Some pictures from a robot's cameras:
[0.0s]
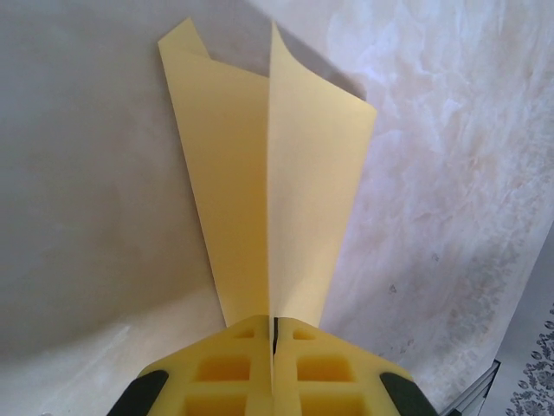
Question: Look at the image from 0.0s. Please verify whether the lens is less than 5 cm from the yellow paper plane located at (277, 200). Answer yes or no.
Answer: No.

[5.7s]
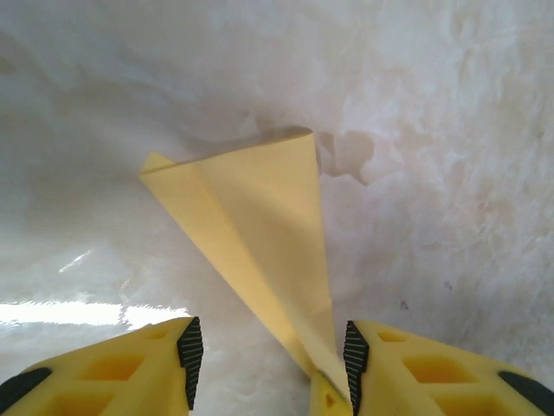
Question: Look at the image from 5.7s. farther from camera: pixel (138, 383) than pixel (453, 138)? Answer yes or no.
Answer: No.

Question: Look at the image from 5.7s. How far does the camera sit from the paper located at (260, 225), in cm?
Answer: Looks like 16.4 cm.

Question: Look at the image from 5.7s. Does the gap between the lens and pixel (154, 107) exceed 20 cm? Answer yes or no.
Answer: No.

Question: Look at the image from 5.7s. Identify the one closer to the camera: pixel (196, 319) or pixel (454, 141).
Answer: Going with pixel (196, 319).

